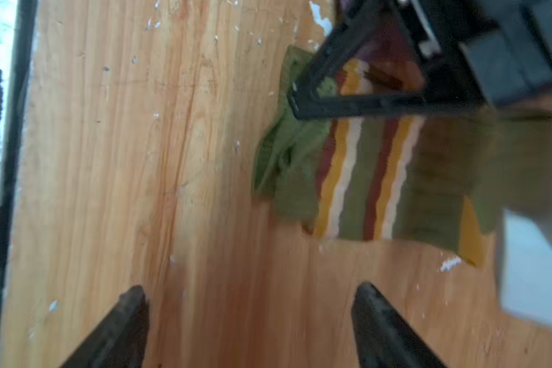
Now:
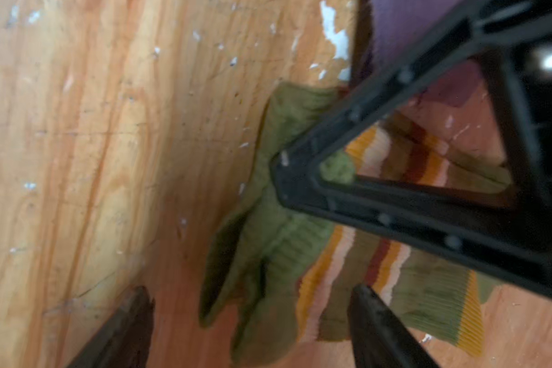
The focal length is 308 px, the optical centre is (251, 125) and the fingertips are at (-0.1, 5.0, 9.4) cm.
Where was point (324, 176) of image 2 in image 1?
[319, 94]
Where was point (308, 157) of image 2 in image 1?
[307, 82]
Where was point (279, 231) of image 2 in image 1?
[297, 133]
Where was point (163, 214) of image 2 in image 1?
[226, 137]
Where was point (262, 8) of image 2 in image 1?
[273, 9]
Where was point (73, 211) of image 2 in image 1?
[178, 131]
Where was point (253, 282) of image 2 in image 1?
[283, 160]
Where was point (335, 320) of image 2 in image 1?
[352, 226]
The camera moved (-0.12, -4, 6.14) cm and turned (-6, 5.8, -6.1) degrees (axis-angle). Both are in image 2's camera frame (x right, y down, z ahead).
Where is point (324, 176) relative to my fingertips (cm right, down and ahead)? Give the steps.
In image 1: (319, 94)
Lens distortion: small
Corrected for the turn = (319, 94) rotated by (6, -5.8, 6.1) degrees = (292, 68)
Disparity in y = 68 - 176 = -108 px
Pixels from centre = 68 - 125 = -57 px
Depth = (focal length · move down - pixels from centre · move ahead) / disparity = (308 · (-4) - (-57) · 6.14) / (-108) = (-1232 - (-349.98)) / (-108) = -882.02 / (-108) = 8.2 cm
Right of the camera = (x - centre x) · depth / focal length = (324 - 251) · 8.2 / 308 = 1.9 cm
Down from the camera = (y - centre y) · depth / focal length = (176 - 125) · 8.2 / 308 = 1.4 cm
From the fingertips = (right, down, depth) - fingertips = (1.9, 1.4, 8.2) - (-0.1, 5.0, 9.4) = (2.0, -3.6, -1.2) cm
Between the fingers? no
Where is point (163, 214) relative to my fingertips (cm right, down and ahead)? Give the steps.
In image 1: (226, 137)
Lens distortion: small
Corrected for the turn = (226, 137) rotated by (6, -5.8, 6.1) degrees = (195, 100)
Disparity in y = 100 - 214 = -114 px
Pixels from centre = 100 - 125 = -25 px
Depth = (focal length · move down - pixels from centre · move ahead) / disparity = (308 · (-4) - (-25) · 6.14) / (-114) = (-1232 - (-153.5)) / (-114) = -1078.5 / (-114) = 9.5 cm
Right of the camera = (x - centre x) · depth / focal length = (163 - 251) · 9.5 / 308 = -2.7 cm
Down from the camera = (y - centre y) · depth / focal length = (214 - 125) · 9.5 / 308 = 2.7 cm
From the fingertips = (right, down, depth) - fingertips = (-2.7, 2.7, 9.5) - (-0.1, 5.0, 9.4) = (-2.6, -2.3, 0.1) cm
Between the fingers? no
